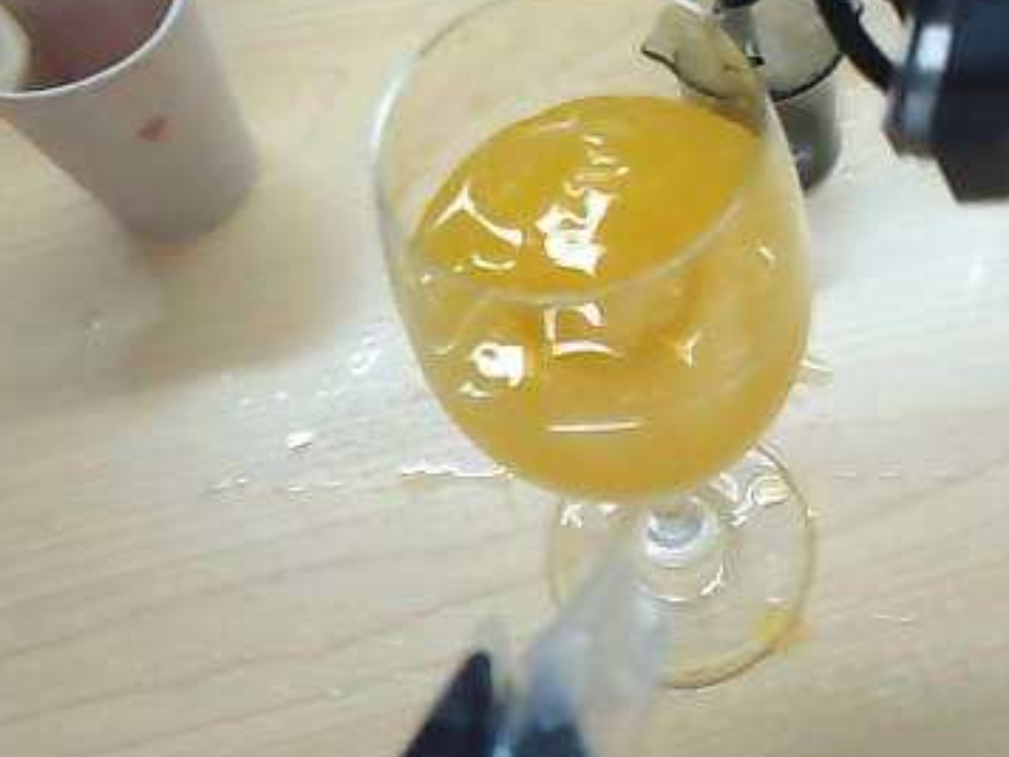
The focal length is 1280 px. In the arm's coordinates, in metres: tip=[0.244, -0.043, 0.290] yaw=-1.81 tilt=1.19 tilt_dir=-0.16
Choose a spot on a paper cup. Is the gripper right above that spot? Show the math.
Paper cup: pixel (126, 100)
Where the gripper would land: below the picture
Offset right in the picture ≈ -0.172 m
Offset up in the picture ≈ 0.229 m
Picture right, in the arm's axes = (cos(yaw), sin(yaw)) = (cos(-1.81), sin(-1.81)) = (-0.237, -0.972)
Picture up, in the arm's axes = (-sin(yaw), cos(yaw)) = (0.972, -0.237)
Move = offset right · picture right + offset up · picture up = -0.172 · (-0.237, -0.972) + 0.229 · (0.972, -0.237) = (0.263, 0.113) m
New position = tip + move = (0.244, -0.043) + (0.263, 0.113) = (0.507, 0.070) m
Distance to move = √(0.263² + 0.113²) = 0.286 m
Lined up (within 0.02 m)? 0.286 ≥ 0.02, so no
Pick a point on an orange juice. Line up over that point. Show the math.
Orange juice: pixel (602, 273)
Where the gripper would land: below the picture
Offset right in the picture ≈ -0.010 m
Offset up in the picture ≈ 0.097 m
Picture right, in the arm's axes = (cos(yaw), sin(yaw)) = (cos(-1.81), sin(-1.81)) = (-0.237, -0.972)
Picture up, in the arm's axes = (-sin(yaw), cos(yaw)) = (0.972, -0.237)
Move = offset right · picture right + offset up · picture up = -0.010 · (-0.237, -0.972) + 0.097 · (0.972, -0.237) = (0.097, -0.013) m
New position = tip + move = (0.244, -0.043) + (0.097, -0.013) = (0.341, -0.056) m
Distance to move = √(0.097² + (-0.013)²) = 0.098 m
Already lined up (within 0.02 m)? 0.098 ≥ 0.02, so no
